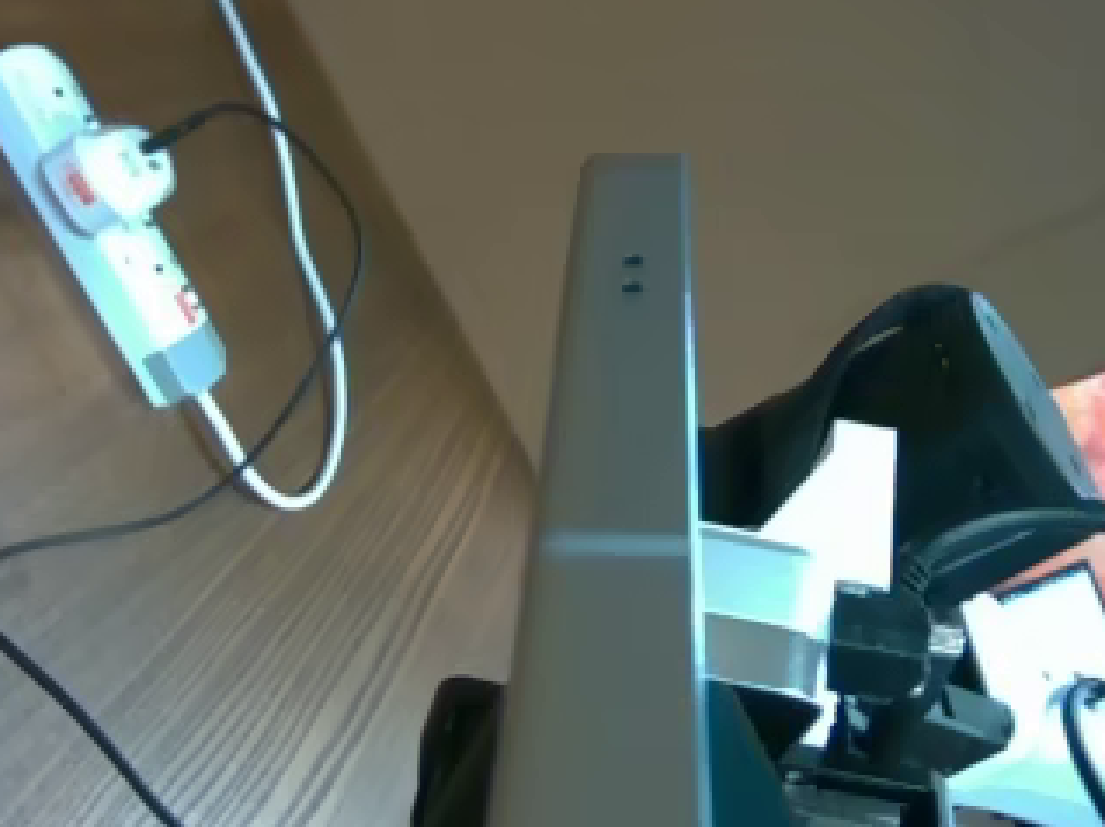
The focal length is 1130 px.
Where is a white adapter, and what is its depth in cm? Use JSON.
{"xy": [92, 182], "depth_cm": 56.2}
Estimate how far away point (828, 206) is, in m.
0.96
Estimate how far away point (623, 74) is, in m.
0.94
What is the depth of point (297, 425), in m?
0.73
